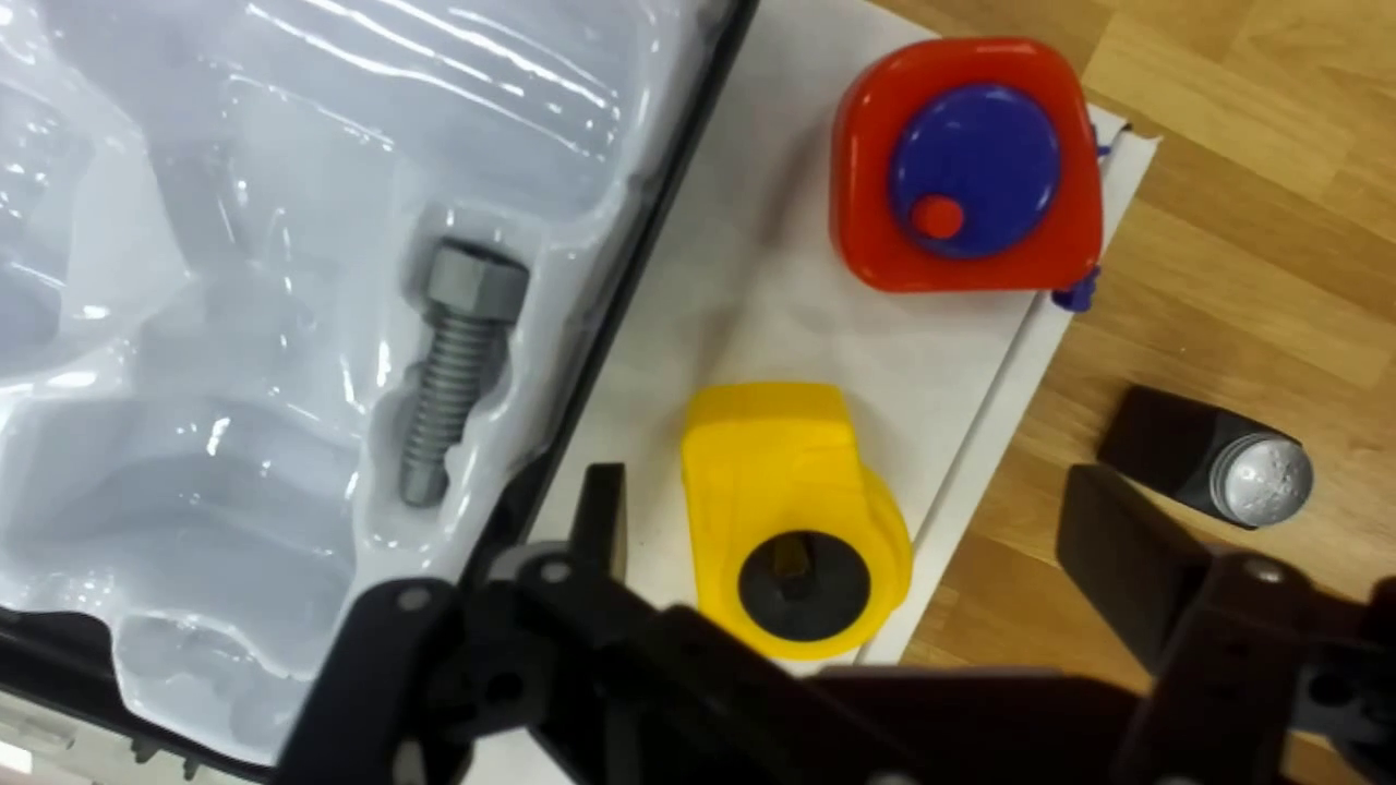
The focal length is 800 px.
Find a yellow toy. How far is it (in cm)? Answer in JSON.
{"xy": [802, 546], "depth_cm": 17.7}
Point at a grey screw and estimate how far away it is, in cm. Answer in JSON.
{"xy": [477, 287], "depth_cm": 14.6}
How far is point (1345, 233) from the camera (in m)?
0.316
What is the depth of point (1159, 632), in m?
0.129
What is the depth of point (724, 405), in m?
0.181
